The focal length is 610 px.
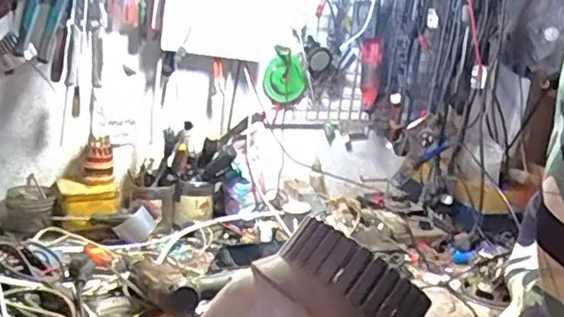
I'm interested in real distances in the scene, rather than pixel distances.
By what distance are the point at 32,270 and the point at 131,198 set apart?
275mm

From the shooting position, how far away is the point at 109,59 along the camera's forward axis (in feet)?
3.460

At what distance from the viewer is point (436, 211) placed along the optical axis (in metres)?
1.265

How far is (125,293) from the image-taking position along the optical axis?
86.7cm

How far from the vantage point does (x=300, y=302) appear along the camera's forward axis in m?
0.211

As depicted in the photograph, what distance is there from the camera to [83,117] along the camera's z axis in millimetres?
1059

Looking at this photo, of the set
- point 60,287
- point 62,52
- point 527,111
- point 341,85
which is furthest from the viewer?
point 527,111

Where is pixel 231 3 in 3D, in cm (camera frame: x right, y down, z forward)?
(-9.7, -29.6, 116.0)

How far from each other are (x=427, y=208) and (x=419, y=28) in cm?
37.7

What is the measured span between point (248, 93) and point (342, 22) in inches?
9.87

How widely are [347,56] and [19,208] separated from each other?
0.706 m

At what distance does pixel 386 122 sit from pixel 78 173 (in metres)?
0.661

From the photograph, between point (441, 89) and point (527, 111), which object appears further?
point (527, 111)

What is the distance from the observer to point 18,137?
1.059 meters

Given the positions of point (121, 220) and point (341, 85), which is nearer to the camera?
point (121, 220)

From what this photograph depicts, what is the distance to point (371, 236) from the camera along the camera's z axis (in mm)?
1132

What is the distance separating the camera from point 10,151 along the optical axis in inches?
41.92

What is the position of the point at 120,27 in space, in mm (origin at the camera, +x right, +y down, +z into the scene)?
(-285, -231, 1076)

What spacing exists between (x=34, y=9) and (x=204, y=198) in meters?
0.440

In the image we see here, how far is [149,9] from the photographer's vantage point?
108.2 cm

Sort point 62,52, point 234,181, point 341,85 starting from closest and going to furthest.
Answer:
point 62,52, point 234,181, point 341,85

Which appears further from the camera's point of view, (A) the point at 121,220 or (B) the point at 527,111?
(B) the point at 527,111

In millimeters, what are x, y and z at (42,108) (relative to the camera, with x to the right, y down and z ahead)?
(-414, -87, 1057)
